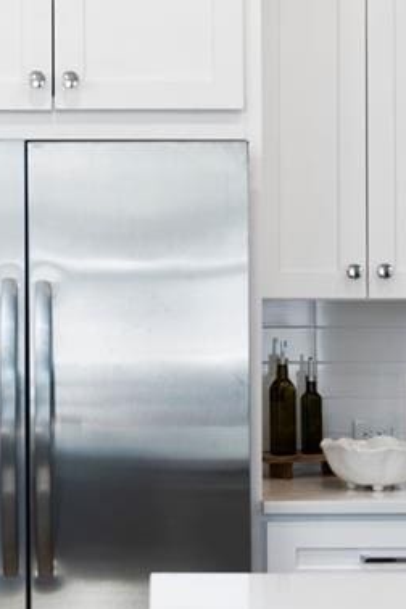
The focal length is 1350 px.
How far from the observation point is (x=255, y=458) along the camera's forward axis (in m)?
3.08

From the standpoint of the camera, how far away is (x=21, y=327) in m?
2.96

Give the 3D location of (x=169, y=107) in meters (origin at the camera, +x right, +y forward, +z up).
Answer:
(-0.07, 3.10, 0.45)

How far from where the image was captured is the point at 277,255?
340 cm

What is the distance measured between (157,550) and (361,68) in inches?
52.5

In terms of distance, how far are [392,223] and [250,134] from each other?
0.51 meters

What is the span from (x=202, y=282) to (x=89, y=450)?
1.47 feet

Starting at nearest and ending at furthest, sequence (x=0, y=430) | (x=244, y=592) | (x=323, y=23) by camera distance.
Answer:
(x=244, y=592), (x=0, y=430), (x=323, y=23)

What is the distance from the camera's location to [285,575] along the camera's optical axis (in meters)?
2.09

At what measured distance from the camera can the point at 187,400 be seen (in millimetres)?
2977

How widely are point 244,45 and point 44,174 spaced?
55cm

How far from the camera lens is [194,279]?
118 inches

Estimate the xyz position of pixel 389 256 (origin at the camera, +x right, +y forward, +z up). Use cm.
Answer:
(47, 343, 12)

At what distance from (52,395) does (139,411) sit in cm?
19

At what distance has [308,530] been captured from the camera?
3060 millimetres

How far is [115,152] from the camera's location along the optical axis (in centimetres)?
301

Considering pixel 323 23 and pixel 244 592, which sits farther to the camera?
pixel 323 23

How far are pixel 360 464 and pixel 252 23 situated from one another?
1054mm

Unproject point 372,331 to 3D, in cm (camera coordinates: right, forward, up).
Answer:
(47, 375, -7)

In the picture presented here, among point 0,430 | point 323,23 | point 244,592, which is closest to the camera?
point 244,592

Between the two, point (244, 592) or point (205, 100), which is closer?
point (244, 592)

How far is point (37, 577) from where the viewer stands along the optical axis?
2.95 m

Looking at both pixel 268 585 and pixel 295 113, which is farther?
pixel 295 113
